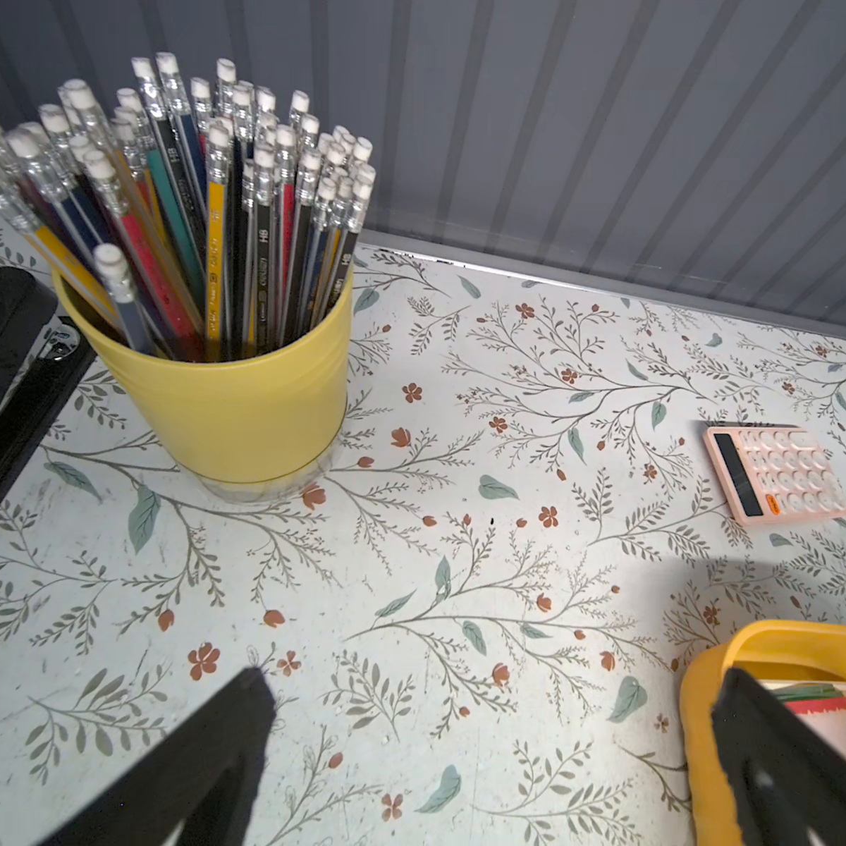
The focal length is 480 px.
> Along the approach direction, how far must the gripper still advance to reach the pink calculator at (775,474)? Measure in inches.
approximately 12 in
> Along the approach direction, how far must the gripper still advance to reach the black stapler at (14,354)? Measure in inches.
approximately 8 in
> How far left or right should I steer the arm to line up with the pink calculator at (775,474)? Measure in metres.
right by 0.26 m
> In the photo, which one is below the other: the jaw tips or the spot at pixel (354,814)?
the spot at pixel (354,814)
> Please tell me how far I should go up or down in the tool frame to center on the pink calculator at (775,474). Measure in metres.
down by 0.14 m
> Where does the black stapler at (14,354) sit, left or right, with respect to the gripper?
left
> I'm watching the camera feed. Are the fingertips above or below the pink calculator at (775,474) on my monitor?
below
